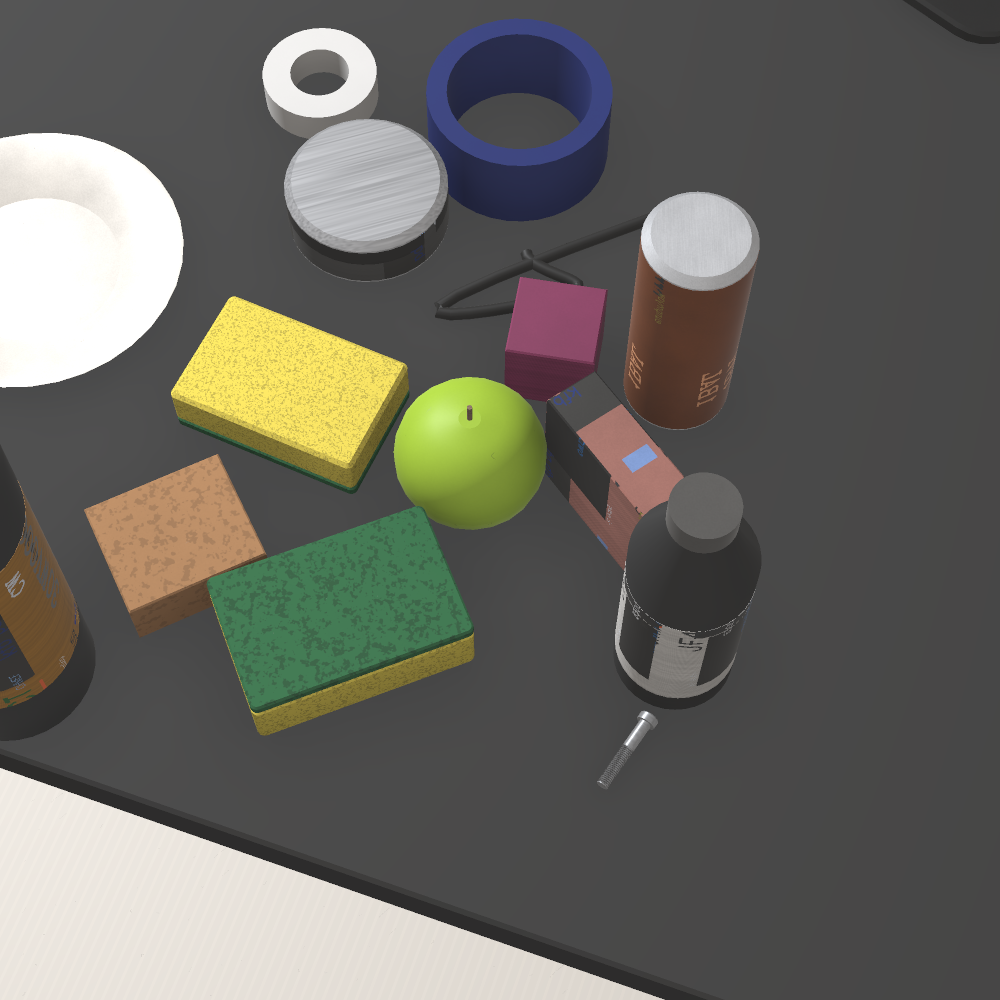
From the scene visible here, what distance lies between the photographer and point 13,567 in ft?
2.455

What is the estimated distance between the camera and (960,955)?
82.3 cm

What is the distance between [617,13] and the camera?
3.499 feet

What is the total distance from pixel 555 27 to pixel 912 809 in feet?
1.468

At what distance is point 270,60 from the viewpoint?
3.365 ft

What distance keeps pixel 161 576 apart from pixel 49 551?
0.082 meters

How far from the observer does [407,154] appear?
0.977m

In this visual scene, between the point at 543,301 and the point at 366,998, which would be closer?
the point at 543,301

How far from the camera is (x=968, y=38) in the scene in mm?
1054

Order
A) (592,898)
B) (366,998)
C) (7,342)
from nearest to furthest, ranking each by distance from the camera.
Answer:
(592,898) → (7,342) → (366,998)

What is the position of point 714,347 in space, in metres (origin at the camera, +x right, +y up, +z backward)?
(0.100, 0.071, -0.873)

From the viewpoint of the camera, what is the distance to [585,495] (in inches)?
35.24

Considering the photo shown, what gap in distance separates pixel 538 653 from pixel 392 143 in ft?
0.934

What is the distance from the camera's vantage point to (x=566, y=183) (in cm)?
98.2

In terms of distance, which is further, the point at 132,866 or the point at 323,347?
the point at 132,866

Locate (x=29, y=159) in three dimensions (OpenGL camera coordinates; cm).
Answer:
(-25.1, 18.2, -100.3)

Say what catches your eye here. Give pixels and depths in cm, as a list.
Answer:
- box (174, 542): 88.0 cm
- can (688, 308): 84.0 cm

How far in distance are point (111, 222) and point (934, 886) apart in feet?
1.753
